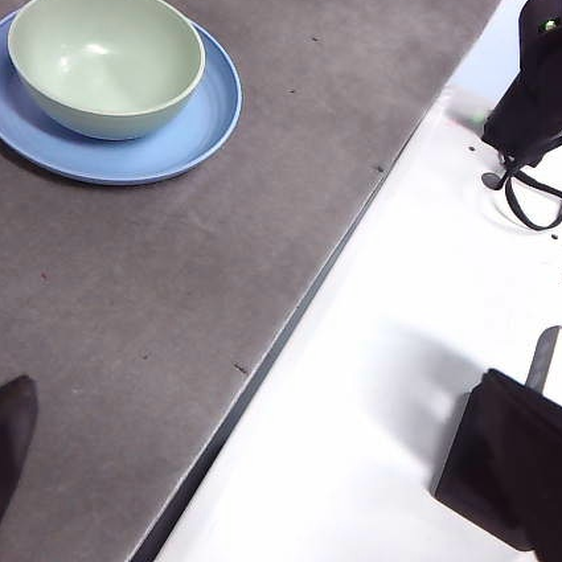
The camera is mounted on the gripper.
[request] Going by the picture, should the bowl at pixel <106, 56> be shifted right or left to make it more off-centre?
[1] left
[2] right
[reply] 1
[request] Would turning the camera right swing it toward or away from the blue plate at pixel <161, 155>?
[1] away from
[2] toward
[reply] 1
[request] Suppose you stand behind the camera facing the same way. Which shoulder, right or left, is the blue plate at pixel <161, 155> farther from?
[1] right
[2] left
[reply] 1
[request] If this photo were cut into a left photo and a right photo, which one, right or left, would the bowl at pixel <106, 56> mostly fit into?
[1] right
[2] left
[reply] 2
